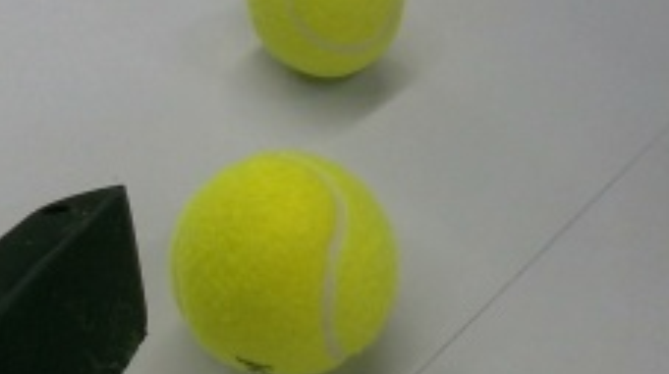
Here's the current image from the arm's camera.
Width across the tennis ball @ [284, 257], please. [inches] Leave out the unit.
2.4
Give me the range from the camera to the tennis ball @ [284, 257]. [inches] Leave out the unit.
6.3
